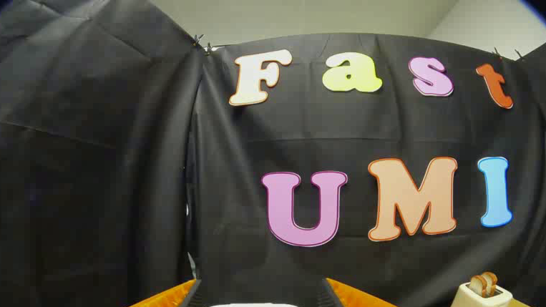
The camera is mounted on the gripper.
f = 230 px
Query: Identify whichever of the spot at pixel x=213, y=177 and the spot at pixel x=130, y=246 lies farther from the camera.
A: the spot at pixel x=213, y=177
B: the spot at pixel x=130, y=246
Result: A
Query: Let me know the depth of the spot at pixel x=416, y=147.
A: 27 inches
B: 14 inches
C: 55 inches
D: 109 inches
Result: A
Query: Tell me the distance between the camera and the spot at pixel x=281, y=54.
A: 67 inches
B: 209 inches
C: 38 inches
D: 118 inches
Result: C
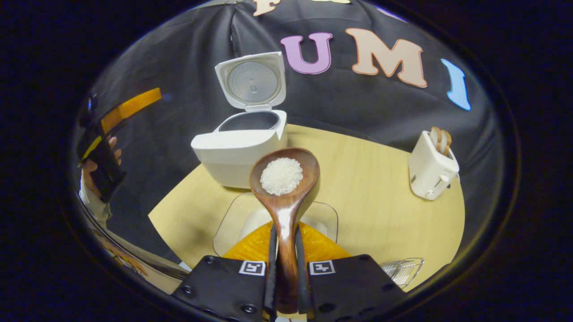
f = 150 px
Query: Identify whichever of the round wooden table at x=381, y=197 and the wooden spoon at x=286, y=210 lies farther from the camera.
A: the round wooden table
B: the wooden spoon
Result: A
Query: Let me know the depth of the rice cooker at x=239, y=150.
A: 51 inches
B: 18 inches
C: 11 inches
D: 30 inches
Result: C
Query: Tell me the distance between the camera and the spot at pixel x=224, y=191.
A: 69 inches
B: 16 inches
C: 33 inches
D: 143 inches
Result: B
